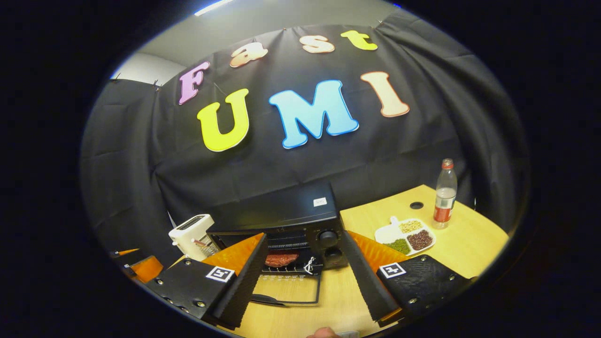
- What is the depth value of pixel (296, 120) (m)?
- 0.585 m
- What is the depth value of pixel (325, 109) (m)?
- 0.564 m
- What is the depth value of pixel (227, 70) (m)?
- 0.579 m
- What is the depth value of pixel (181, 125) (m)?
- 0.641 m
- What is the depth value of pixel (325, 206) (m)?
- 0.313 m
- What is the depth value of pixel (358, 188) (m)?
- 0.592 m
